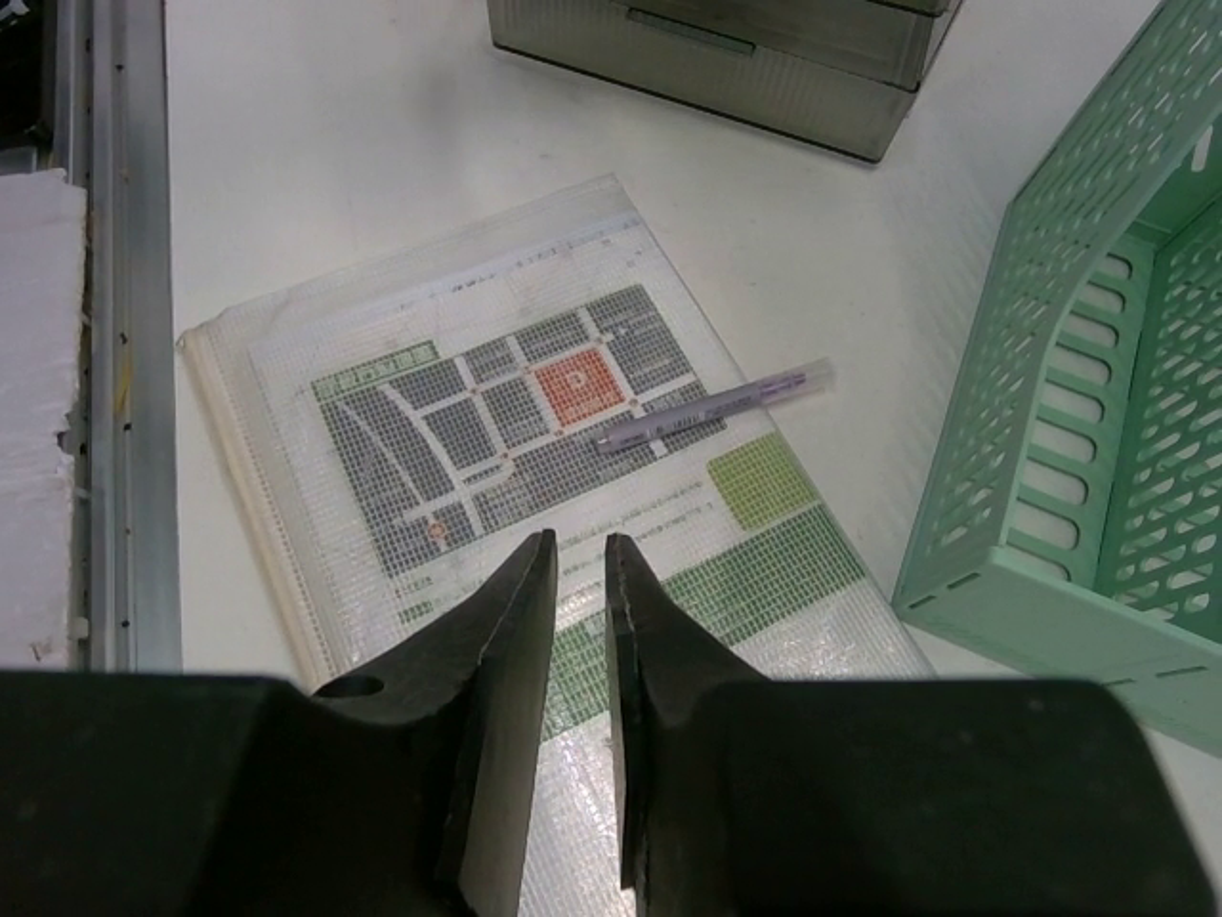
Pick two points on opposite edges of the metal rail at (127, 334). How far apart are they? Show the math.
Actual span ≈ 4.0 cm
Opposite edges: (92, 335), (172, 334)
Span in the image = √((172 − 92)² + (335 − 334)²) = 80 px
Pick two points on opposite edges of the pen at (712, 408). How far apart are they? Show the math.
Actual span ≈ 12.5 cm
Opposite edges: (597, 445), (834, 371)
Span in the image = √((834 − 597)² + (445 − 371)²) = 248 px
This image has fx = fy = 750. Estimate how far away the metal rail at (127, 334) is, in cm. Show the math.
Depth = focal length × actual span / span in the image = 750 × 4.0 / 80 = 37.5 cm
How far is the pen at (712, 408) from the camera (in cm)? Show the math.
Depth = focal length × actual span / span in the image = 750 × 12.5 / 248 = 37.8 cm
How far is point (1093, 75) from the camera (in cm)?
46.4
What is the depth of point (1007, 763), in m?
0.032
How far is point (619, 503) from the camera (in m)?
0.338
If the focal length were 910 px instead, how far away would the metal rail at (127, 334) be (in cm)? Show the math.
Depth = focal length × actual span / span in the image = 910 × 4.0 / 80 = 45.5 cm
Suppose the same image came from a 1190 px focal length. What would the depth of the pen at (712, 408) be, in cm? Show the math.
Depth = focal length × actual span / span in the image = 1190 × 12.5 / 248 = 60.0 cm
